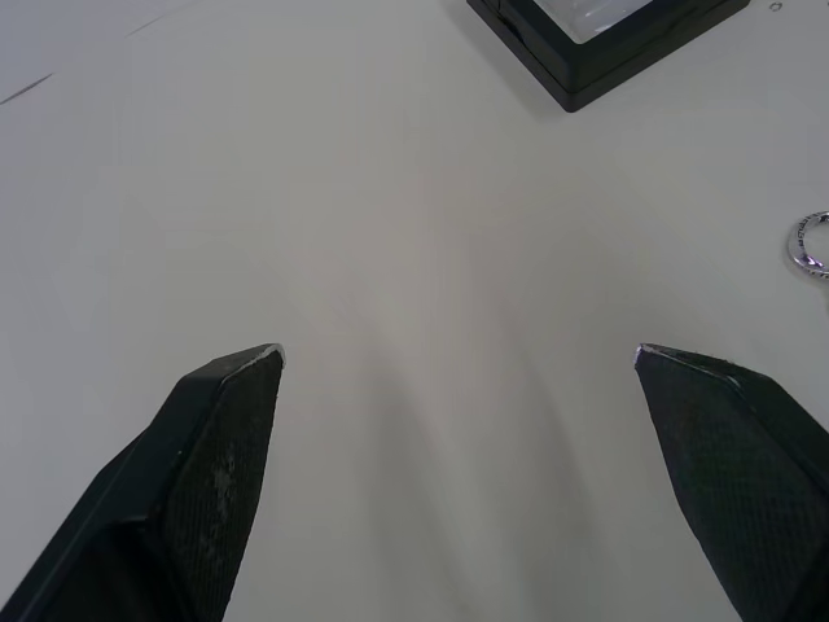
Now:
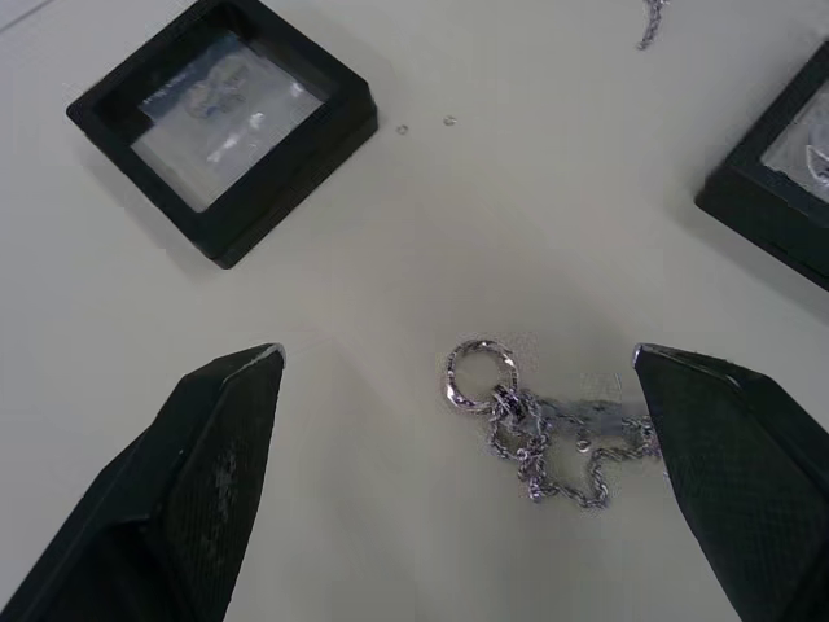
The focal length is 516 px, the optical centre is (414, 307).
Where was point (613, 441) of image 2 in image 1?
out of view
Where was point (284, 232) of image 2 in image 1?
[633, 88]
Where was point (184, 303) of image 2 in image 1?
[524, 136]
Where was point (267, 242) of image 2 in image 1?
[614, 95]
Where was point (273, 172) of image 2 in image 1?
[651, 21]
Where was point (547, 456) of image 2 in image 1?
out of view
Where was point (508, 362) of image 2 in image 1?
out of view
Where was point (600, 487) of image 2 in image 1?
out of view
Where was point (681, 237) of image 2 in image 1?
out of view
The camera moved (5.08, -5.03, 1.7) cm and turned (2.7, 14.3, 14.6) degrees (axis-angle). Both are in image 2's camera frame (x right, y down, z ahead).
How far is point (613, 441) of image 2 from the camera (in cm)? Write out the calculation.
Same point in image 1: out of view, so can't triangulate
Depth: about 13.0 cm
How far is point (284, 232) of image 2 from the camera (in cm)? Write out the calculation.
Same point in image 1: (633, 88)
Lens distortion: small
With the camera's turn undone = (633, 88) rotated by (-2.7, -14.3, -14.6) degrees = (438, 99)
Disparity in x = 438 - 284 = 154 px
Pixels from centre = 438 - 414 = 24 px
Depth = (focal length * move right - pixels from centre * move ahead) / disparity = (516 * 5.08 - 24 * 1.7) / 154 = (2621.28 - 40.8) / 154 = 2580.48 / 154 = 16.8 cm
